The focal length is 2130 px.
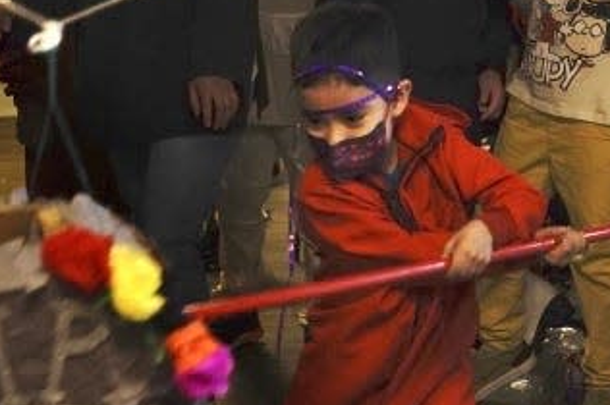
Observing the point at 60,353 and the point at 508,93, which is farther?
the point at 508,93

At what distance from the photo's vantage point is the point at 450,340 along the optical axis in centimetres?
321

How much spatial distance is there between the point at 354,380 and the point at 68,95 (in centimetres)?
136

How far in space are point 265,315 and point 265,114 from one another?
0.82 meters

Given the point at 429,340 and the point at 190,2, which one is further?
the point at 190,2

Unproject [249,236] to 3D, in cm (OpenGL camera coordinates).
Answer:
(-15, -9, -578)

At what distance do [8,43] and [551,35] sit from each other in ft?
3.94

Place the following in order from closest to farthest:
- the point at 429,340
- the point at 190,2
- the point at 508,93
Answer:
the point at 429,340 < the point at 190,2 < the point at 508,93

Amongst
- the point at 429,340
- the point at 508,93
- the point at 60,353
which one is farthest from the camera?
the point at 508,93

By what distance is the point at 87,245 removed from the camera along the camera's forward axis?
92.3 inches

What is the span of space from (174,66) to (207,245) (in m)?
2.65

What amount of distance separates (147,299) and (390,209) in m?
0.90

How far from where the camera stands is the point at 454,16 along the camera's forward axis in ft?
15.5

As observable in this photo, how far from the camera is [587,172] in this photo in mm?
4634

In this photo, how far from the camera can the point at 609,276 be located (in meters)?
4.66

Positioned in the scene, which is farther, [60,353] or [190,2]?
[190,2]

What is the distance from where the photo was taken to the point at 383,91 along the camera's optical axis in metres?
3.15

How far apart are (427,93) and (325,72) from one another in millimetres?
1605

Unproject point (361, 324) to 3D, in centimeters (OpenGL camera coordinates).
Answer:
(9, -18, -319)

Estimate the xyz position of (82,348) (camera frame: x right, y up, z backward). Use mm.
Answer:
(-244, -160, -2337)

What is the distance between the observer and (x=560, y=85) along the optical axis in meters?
4.64

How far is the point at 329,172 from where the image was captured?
321 cm

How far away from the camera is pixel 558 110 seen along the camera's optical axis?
15.2 ft
